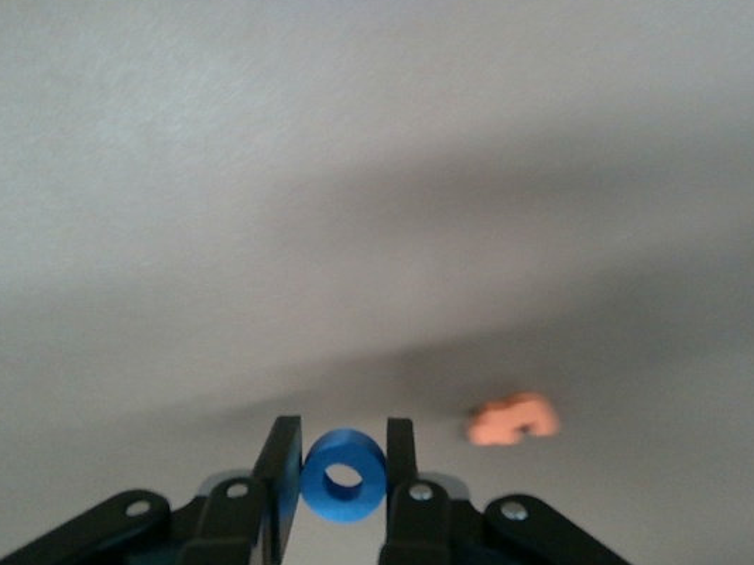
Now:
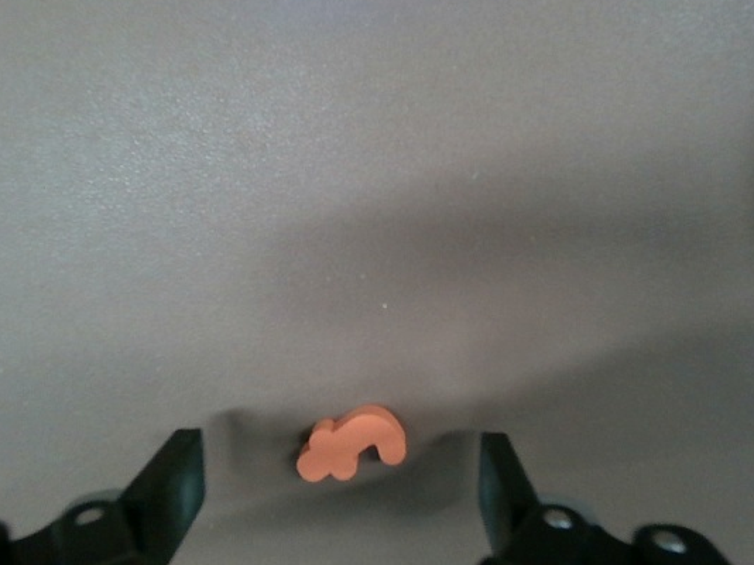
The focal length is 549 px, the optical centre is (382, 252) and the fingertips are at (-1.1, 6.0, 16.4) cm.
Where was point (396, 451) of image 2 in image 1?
[548, 428]
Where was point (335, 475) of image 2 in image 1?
[499, 443]
